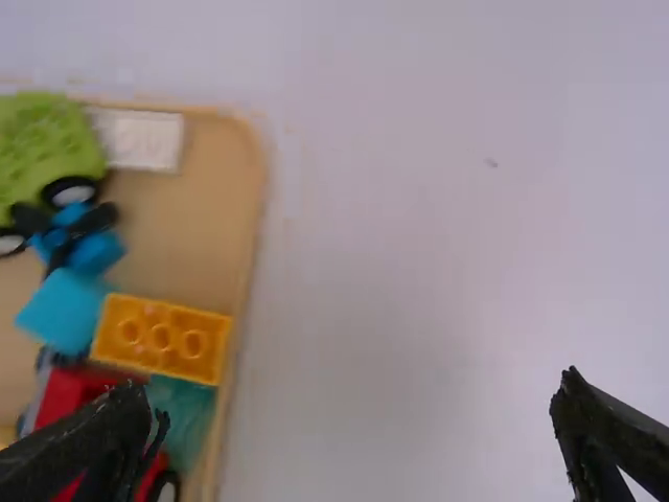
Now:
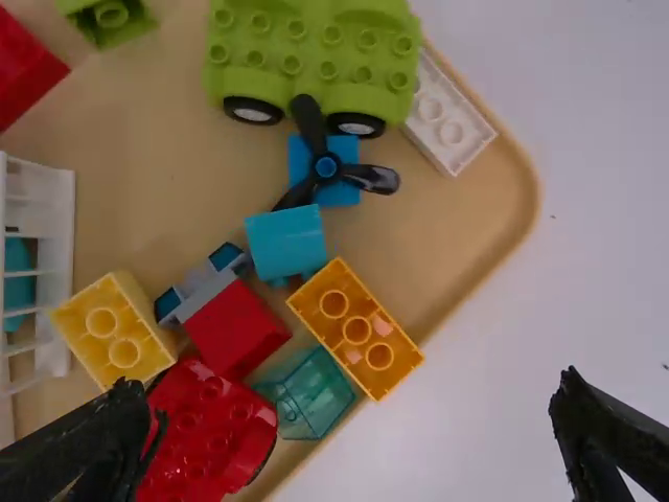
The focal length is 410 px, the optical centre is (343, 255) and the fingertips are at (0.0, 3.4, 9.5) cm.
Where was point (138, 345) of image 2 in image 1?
out of view
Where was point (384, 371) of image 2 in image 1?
[205, 353]
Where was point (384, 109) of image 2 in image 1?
[66, 167]
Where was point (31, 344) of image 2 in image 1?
out of view
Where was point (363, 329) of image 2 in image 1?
[167, 333]
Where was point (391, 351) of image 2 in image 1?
[200, 333]
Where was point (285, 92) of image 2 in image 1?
[1, 211]
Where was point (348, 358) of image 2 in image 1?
[170, 363]
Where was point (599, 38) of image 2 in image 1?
out of view
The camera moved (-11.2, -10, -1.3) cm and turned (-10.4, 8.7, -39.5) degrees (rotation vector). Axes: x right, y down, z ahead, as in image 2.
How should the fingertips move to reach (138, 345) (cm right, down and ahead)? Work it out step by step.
In image 1: out of view, so can't triangulate
Estimated depth ~ 17.5 cm
Right of the camera ~ -8.9 cm
Down from the camera ~ 3.9 cm
From the fingertips = (right, down, depth) - fingertips = (-8.9, 3.9, 17.5) - (0.0, 3.4, 9.5) = (-8.9, 0.5, 8.0) cm
Between the fingers? no
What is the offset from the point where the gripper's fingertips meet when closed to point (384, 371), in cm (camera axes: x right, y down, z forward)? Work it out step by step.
In image 1: (205, 353)
Lens distortion: small
Without the rotation = (205, 353) rotated by (10.4, -8.7, 39.5) degrees = (128, 149)
Shift in x = 128 - 384 = -256 px
Pixels from centre = 128 - 343 = -215 px
Depth = (focal length * move right - pixels from centre * move ahead) / shift = (410 * (-11.2) - (-215) * (-1.3)) / (-256) = (-4592 - 279.5) / (-256) = -4871.5 / (-256) = 19.0 cm
Right of the camera = (x - centre x) * depth / focal length = (384 - 343) * 19.0 / 410 = 1.9 cm
Down from the camera = (y - centre y) * depth / focal length = (371 - 255) * 19.0 / 410 = 5.4 cm
From the fingertips = (right, down, depth) - fingertips = (1.9, 5.4, 19.0) - (0.0, 3.4, 9.5) = (1.9, 2.0, 9.5) cm
Between the fingers? no
